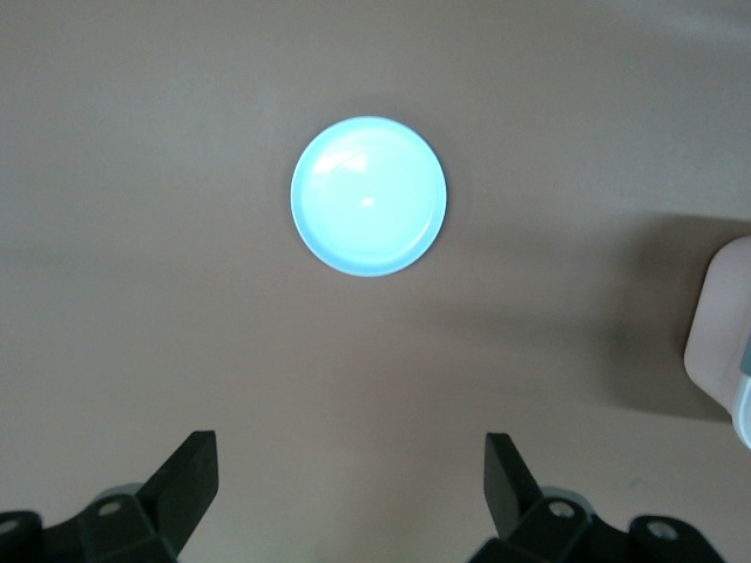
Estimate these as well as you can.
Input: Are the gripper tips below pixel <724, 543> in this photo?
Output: no
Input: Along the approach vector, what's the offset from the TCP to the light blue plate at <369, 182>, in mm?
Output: 398
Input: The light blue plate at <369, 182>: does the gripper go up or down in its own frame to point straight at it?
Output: up
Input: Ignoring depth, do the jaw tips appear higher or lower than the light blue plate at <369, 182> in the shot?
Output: lower
